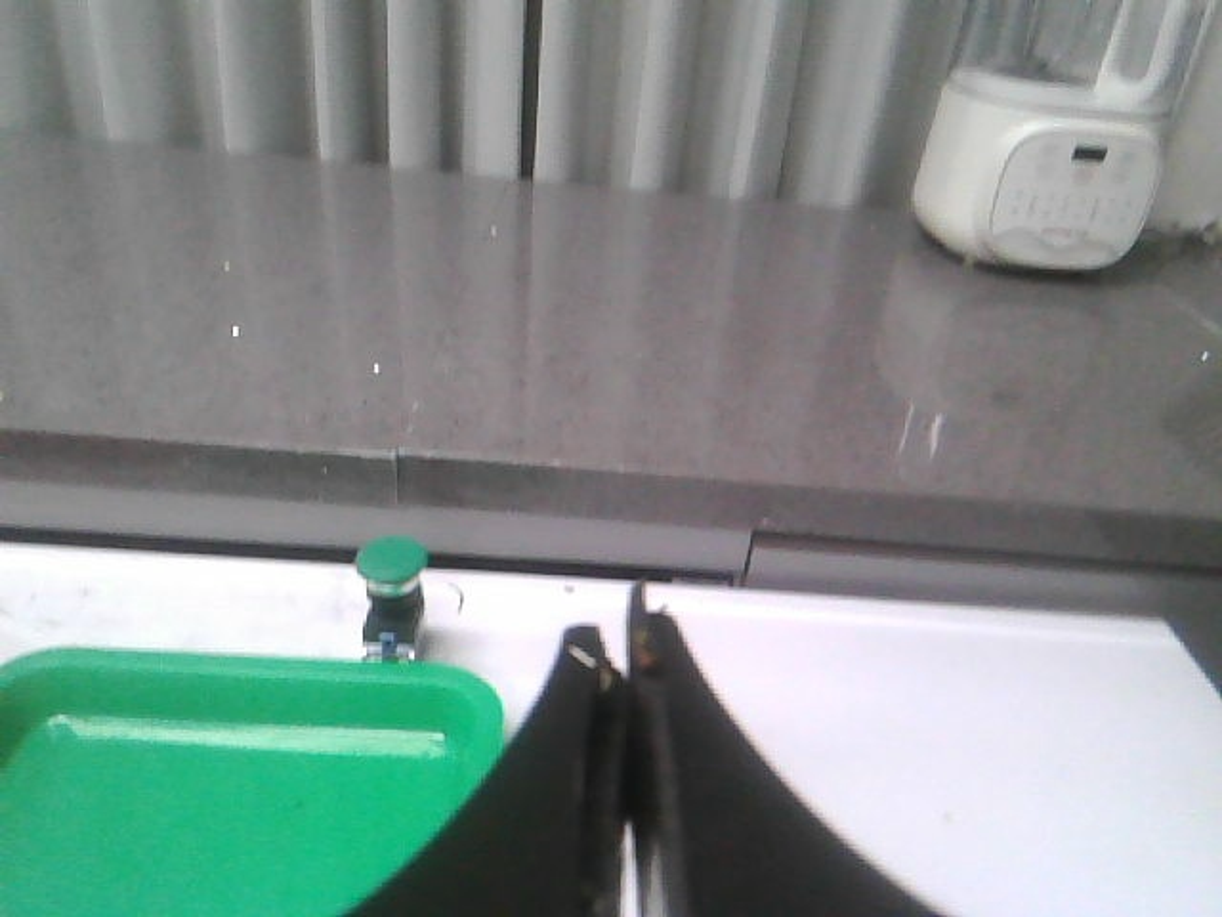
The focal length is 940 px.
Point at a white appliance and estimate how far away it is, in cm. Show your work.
Pixel: (1041, 163)
Opposite edges: (946, 84), (1161, 151)
Apparent size = √((1161 − 946)² + (151 − 84)²) = 225 px
Actual size ≈ 20.3 cm
Distance = focal length × actual size ÷ apparent size = 940 × 20.3 ÷ 225 = 84.8 cm
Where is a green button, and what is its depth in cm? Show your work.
Pixel: (392, 558)
Opposite edges: (356, 560), (426, 560)
Apparent size = 426 − 356 = 70 px
Actual size ≈ 3.7 cm
Distance = focal length × actual size ÷ apparent size = 940 × 3.7 ÷ 70 = 49.7 cm
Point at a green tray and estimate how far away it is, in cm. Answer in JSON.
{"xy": [176, 782], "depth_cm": 46.5}
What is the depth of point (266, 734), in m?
0.493
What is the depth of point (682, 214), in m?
1.012
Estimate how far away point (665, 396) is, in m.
0.656
